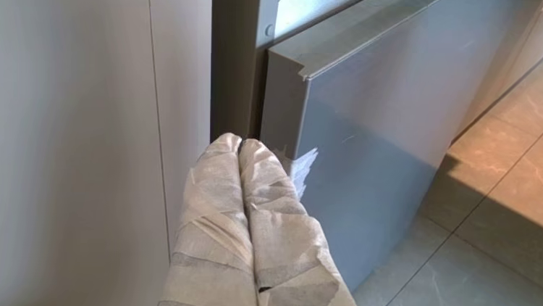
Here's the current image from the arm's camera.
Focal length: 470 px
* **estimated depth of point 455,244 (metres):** 1.35
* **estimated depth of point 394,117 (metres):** 0.68
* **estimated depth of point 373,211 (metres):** 0.87
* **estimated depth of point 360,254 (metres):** 0.98
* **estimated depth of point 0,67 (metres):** 0.28
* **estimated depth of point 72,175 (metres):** 0.38
